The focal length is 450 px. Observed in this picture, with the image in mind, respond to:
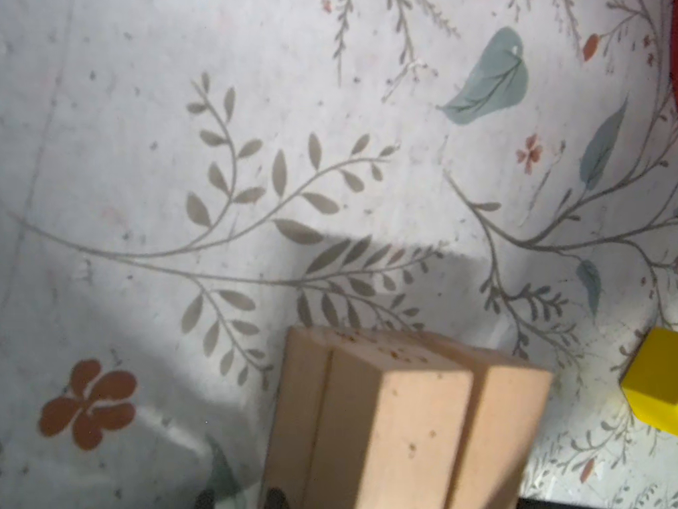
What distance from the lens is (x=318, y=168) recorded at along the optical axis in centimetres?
10.0

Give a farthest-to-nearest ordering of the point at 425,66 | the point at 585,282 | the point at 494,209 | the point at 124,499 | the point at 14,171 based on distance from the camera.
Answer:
the point at 585,282
the point at 494,209
the point at 425,66
the point at 124,499
the point at 14,171

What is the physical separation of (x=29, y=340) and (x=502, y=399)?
0.094m

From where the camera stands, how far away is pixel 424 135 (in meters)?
0.119

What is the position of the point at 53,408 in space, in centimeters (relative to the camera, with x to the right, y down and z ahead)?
(-5.1, 2.6, 7.1)

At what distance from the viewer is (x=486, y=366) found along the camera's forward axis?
100 millimetres

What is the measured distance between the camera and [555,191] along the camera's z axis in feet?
0.523

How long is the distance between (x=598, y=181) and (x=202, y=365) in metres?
0.146

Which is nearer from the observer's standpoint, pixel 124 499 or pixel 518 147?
pixel 124 499

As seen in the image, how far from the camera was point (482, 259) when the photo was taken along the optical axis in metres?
0.142

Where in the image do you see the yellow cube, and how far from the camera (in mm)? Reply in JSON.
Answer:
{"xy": [672, 392], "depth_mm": 203}

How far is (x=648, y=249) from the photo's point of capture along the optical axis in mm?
207

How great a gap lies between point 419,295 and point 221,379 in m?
0.059

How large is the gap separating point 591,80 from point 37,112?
0.159m

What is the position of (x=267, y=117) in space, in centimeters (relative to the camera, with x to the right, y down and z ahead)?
(-1.5, -2.6, 9.0)

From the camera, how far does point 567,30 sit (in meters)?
0.148

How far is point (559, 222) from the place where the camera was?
0.538 ft

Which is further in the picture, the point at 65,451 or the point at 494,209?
the point at 494,209
